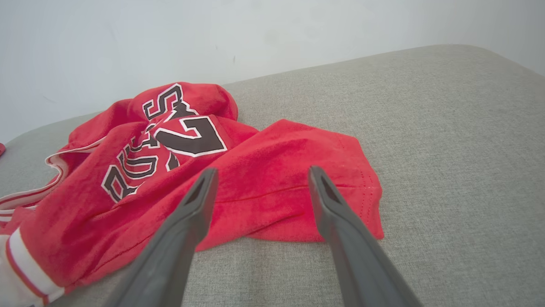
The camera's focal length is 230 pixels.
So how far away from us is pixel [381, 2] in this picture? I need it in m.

~0.501 m.

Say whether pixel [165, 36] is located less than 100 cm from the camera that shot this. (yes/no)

Yes.

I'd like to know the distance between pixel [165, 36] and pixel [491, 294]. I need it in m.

~0.695 m.

